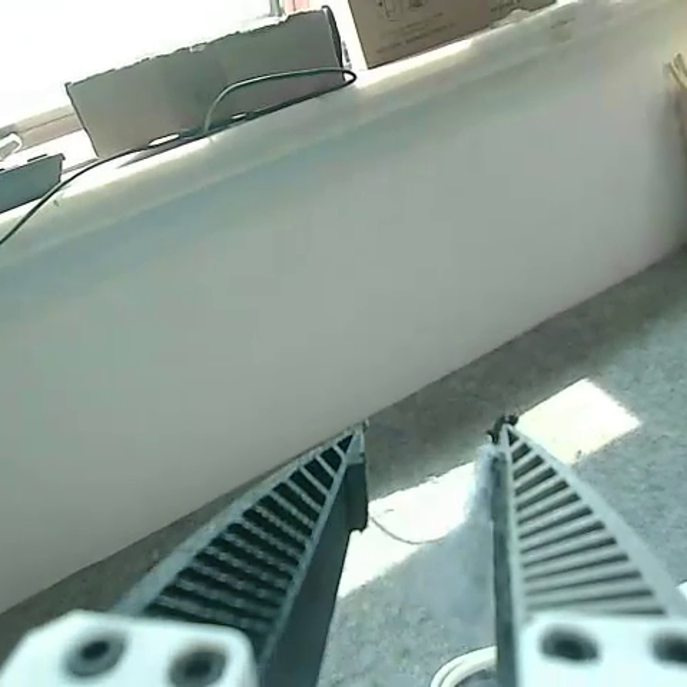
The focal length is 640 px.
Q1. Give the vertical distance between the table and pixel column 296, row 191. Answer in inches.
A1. Approximately 8.1 inches.

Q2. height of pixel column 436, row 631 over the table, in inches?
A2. Approximately 0.0 inches.

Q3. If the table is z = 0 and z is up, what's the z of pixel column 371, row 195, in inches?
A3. Approximately 7.1 inches.

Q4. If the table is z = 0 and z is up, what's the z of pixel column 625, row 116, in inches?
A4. Approximately 5.9 inches.

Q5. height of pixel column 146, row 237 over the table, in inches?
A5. Approximately 8.5 inches.

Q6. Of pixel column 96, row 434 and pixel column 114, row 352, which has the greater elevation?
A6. Pixel column 114, row 352.

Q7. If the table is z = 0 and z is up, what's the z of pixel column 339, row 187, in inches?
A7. Approximately 7.7 inches.

